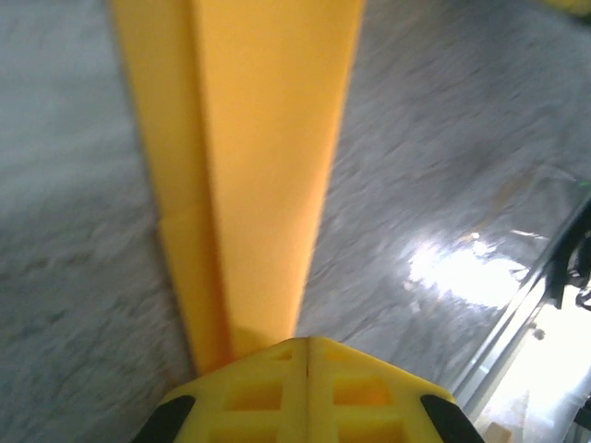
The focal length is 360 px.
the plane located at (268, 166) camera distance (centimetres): 9
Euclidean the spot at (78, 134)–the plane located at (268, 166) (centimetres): 4
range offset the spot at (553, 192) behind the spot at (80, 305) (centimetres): 17
